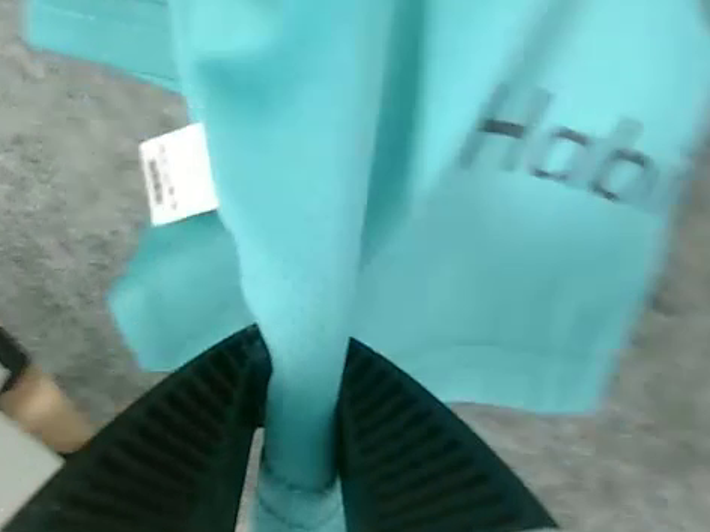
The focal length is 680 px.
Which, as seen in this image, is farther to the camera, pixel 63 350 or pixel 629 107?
pixel 63 350

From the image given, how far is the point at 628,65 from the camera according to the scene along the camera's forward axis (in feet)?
0.488

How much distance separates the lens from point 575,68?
0.148 metres

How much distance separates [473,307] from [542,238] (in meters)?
0.026

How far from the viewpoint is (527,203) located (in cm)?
16.5

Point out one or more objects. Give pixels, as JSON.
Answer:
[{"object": "small white label", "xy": [176, 173]}]

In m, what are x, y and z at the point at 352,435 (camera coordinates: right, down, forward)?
(0.000, 0.026, 0.105)

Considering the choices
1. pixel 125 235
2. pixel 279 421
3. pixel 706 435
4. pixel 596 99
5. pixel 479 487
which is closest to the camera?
pixel 479 487

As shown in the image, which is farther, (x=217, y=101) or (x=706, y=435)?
(x=706, y=435)

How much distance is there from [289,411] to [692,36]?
116mm

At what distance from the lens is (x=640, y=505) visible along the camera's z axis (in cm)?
23.6

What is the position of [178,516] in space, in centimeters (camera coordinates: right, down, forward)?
(-2.2, 3.1, 8.6)

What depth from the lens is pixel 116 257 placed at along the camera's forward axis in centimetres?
19.1

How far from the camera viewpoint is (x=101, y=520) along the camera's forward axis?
0.083m

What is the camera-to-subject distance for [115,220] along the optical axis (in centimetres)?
18.5

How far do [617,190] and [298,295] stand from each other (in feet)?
0.292

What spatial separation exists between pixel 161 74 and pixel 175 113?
1.0cm

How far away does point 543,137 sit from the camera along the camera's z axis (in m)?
0.156
